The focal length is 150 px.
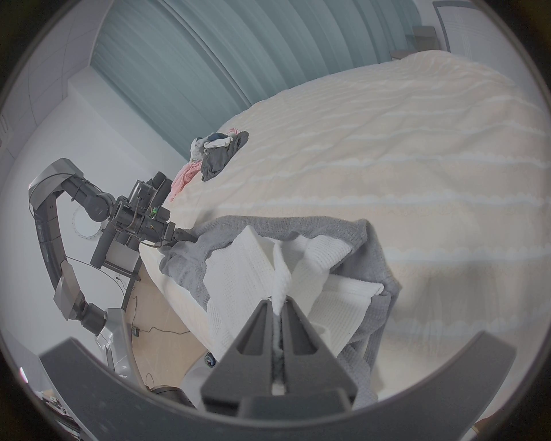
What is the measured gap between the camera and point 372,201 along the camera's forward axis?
0.185m

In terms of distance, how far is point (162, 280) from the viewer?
0.388m

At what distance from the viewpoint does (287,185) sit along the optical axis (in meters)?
0.289

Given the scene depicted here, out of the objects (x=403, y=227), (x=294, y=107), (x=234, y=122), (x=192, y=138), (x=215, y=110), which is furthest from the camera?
(x=192, y=138)

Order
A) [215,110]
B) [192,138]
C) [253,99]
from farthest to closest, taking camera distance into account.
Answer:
[192,138] > [215,110] > [253,99]

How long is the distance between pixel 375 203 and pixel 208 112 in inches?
80.07

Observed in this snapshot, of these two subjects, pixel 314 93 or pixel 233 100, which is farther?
pixel 233 100

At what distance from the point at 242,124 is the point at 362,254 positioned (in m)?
1.050

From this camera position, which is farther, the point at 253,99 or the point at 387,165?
the point at 253,99

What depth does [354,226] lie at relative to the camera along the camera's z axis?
0.489 feet

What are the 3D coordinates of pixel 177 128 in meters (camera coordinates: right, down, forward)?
(-1.404, -1.333, 1.670)

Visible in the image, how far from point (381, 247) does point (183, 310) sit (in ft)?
1.320

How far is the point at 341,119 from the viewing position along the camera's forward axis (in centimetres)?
32.6

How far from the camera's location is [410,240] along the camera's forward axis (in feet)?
0.441

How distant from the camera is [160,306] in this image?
107.4 centimetres

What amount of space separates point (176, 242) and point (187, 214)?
19.1cm

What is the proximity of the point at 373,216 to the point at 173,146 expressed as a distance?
2.863m

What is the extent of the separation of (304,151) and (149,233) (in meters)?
0.420

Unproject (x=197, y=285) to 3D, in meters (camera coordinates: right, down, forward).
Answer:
(-0.142, 0.118, 0.241)

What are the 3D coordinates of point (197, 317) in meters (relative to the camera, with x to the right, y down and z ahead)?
(-0.154, 0.191, 0.242)

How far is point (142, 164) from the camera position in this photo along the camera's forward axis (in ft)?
5.781

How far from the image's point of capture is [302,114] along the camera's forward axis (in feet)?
1.580

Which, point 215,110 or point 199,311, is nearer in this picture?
point 199,311
